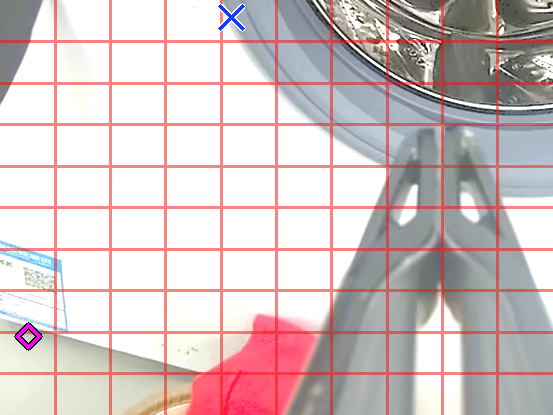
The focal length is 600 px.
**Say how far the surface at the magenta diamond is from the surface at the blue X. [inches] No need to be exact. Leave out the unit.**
16

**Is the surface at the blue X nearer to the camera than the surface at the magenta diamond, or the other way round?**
surface at the blue X

